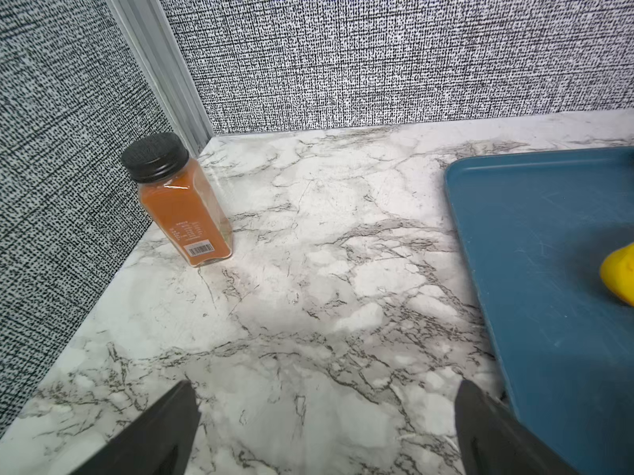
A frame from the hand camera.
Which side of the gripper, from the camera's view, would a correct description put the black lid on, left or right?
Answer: Left
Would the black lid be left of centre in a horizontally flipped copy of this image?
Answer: No
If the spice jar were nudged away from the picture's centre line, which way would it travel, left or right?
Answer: Left
